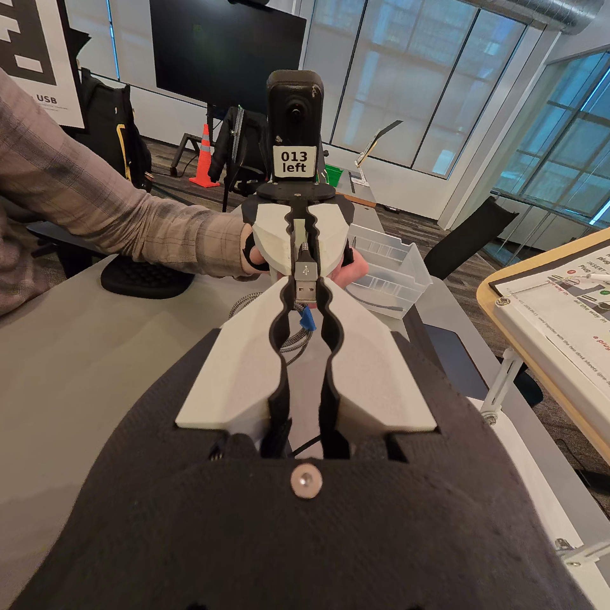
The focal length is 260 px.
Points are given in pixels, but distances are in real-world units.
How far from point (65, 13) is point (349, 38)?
479.0 centimetres

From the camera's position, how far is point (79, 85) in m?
0.61

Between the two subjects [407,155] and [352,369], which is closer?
[352,369]

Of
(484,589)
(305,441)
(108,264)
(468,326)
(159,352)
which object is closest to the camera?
(484,589)

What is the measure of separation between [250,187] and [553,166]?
201.24 inches

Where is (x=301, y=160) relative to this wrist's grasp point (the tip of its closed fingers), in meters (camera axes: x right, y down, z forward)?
(-0.004, -0.120, 0.087)

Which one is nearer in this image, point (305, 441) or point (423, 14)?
point (305, 441)

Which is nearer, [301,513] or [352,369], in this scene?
[301,513]

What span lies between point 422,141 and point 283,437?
18.079ft

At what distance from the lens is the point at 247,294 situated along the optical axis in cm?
47.3

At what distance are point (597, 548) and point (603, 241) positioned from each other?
0.945 ft

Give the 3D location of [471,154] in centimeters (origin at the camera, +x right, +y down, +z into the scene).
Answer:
(290.3, -261.5, 445.9)

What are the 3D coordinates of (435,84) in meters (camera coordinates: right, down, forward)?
(2.039, -3.449, 4.011)

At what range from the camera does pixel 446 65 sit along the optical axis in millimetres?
3864

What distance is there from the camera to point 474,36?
3.67m

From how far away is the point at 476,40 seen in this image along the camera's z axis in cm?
369.0

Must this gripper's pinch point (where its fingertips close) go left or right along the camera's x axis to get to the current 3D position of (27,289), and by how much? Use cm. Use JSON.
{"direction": "left", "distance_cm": 36.9}

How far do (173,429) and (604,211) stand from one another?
6.47 m

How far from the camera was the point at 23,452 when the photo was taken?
21.9cm

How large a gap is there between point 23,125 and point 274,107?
30.8 cm

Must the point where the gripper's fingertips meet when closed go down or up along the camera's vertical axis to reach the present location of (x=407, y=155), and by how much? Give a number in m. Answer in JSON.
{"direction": "up", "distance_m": 2.655}

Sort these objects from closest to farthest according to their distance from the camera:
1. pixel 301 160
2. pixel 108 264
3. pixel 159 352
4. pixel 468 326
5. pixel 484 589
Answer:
pixel 484 589, pixel 301 160, pixel 159 352, pixel 108 264, pixel 468 326

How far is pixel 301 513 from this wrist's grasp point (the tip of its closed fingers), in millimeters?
119

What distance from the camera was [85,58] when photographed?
3.96m

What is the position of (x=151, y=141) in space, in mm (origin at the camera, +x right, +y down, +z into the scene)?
(-2696, -2868, 4491)

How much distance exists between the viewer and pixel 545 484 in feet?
1.01

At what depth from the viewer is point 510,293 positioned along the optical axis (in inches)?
11.41
